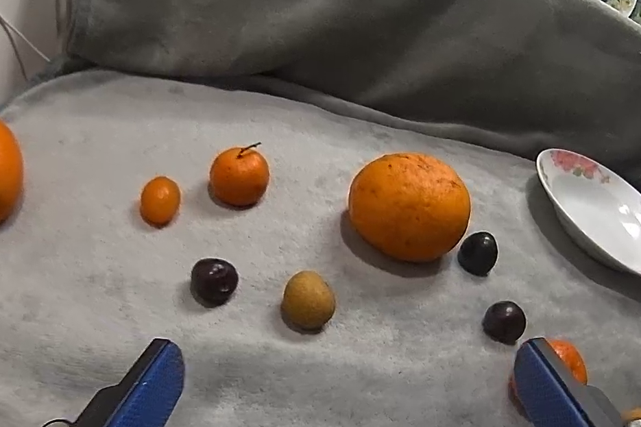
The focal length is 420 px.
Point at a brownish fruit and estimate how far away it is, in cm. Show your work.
Location: (307, 301)
Edge pixels: (296, 331), (319, 274)
Size in the image = √((319 - 296)² + (331 - 274)²) = 61 px
Physical size ≈ 3.0 cm
Depth = focal length × physical size / size in the image = 420 × 3.0 / 61 = 20.7 cm
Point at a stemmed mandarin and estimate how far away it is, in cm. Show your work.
Location: (238, 177)
Edge pixels: (208, 177), (270, 177)
Size in the image = 270 - 208 = 62 px
Physical size ≈ 3.8 cm
Depth = focal length × physical size / size in the image = 420 × 3.8 / 62 = 25.7 cm
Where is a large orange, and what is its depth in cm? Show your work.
Location: (409, 206)
Edge pixels: (348, 200), (470, 214)
Size in the image = √((470 - 348)² + (214 - 200)²) = 123 px
Physical size ≈ 7.1 cm
Depth = focal length × physical size / size in the image = 420 × 7.1 / 123 = 24.2 cm
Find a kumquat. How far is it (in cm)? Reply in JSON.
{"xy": [161, 201], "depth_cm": 21.8}
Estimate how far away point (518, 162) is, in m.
0.41
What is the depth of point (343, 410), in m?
0.17
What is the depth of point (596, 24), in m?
0.34
